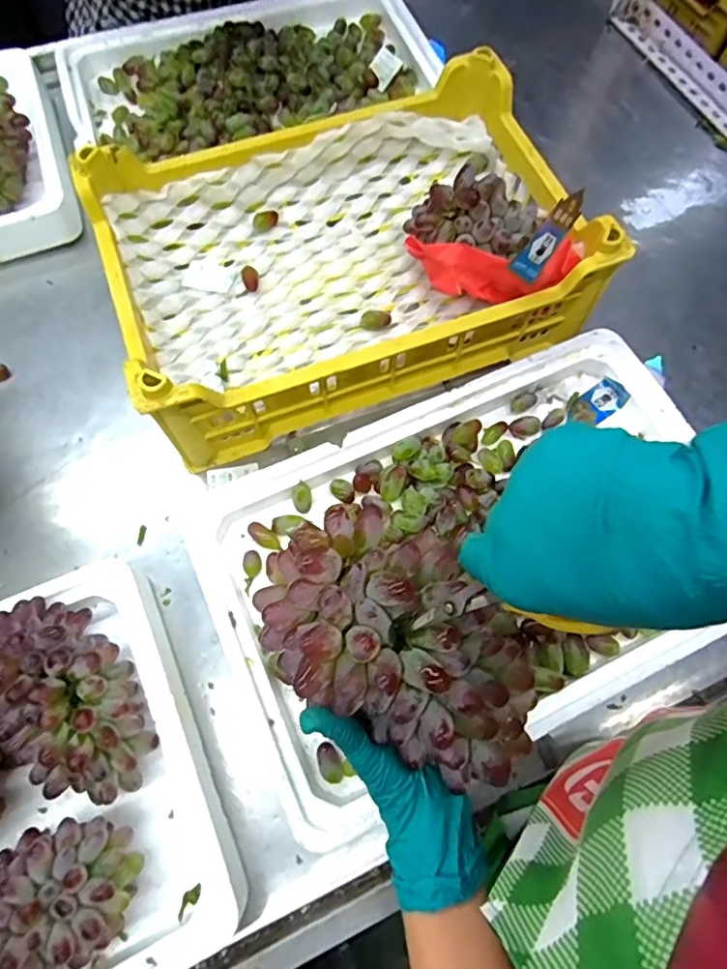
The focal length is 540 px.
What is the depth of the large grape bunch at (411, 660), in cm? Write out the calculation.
Edges: (268, 555), (528, 711)
Actual size ≈ 17.7 cm
Size in the image = √((528 − 268)² + (711 − 555)²) = 303 px
Depth = focal length × actual size / size in the image = 540 × 17.7 / 303 = 31.5 cm
